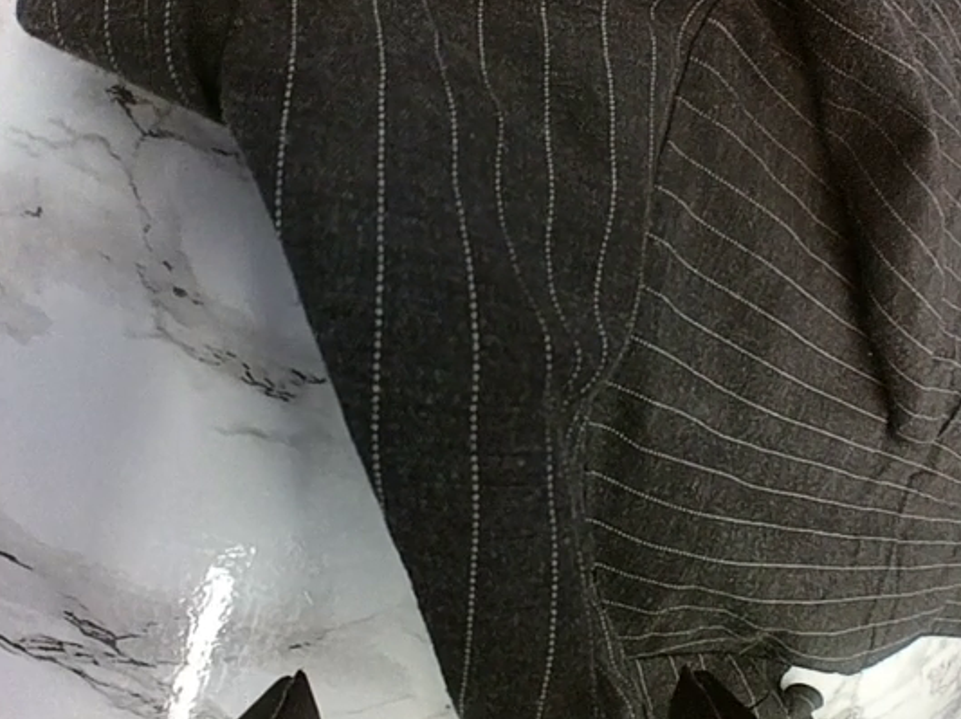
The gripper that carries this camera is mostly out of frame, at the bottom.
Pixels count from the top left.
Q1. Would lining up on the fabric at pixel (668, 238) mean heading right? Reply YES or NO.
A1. YES

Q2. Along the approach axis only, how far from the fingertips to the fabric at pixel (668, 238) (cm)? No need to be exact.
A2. 7

